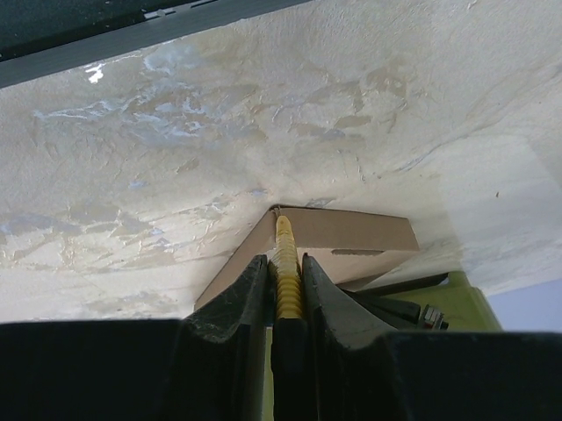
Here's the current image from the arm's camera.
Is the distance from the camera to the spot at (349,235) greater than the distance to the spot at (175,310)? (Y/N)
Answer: N
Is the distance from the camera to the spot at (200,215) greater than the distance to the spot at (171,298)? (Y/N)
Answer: N
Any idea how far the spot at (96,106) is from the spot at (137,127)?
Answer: About 1.8 centimetres.
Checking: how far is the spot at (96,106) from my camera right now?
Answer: The spot at (96,106) sits about 14.0 centimetres away.
